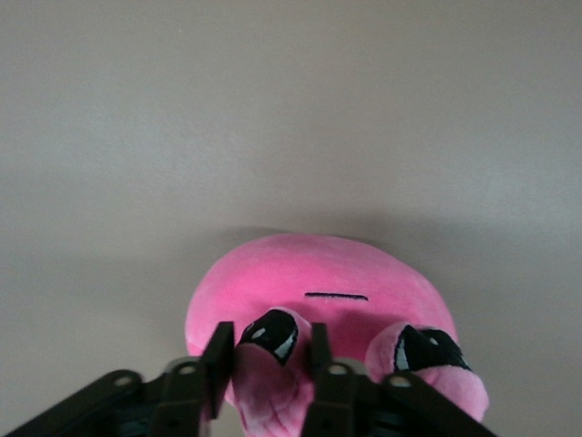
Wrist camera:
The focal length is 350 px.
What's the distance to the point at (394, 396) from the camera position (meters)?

approximately 0.104 m

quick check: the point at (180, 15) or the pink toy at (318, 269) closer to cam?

the pink toy at (318, 269)

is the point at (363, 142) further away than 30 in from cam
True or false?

false

